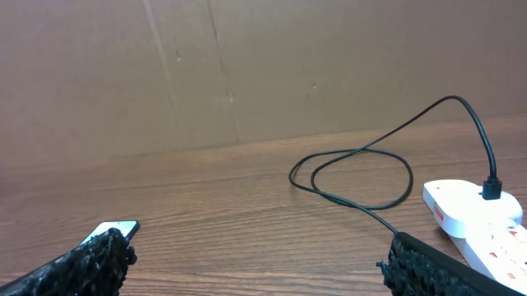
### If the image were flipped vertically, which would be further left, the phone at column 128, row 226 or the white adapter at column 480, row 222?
The phone.

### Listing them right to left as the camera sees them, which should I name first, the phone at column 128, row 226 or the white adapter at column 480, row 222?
The white adapter.

